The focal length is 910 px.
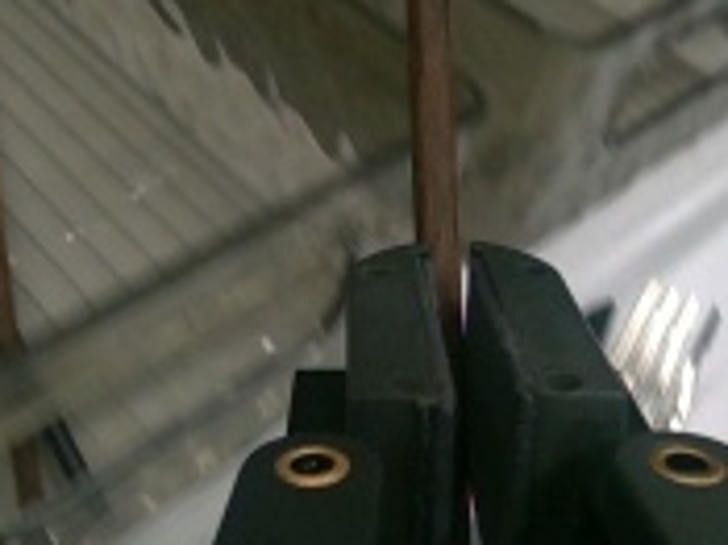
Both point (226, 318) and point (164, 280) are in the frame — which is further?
point (226, 318)

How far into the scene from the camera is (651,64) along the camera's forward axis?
0.755 feet

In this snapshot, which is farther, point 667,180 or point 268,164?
point 667,180

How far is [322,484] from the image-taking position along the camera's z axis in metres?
0.069

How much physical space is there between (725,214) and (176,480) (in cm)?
19.5

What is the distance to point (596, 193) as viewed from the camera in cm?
27.2

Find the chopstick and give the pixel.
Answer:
[430,56]

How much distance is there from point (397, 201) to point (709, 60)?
0.504ft

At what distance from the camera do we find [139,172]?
0.255 metres

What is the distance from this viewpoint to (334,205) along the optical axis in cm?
15.8

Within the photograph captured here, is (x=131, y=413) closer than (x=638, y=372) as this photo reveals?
Yes

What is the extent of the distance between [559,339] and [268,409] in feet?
0.400

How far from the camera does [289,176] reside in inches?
9.55

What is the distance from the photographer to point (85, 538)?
17.4cm

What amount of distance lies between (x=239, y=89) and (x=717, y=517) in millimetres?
197

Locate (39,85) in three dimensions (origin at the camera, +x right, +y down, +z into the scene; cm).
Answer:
(-9.8, -5.6, 27.1)

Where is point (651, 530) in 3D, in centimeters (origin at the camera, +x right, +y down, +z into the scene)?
(2.0, 1.8, 6.4)

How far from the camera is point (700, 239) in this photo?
27.9 cm

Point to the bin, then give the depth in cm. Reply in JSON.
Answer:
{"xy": [106, 388], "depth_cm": 14.4}
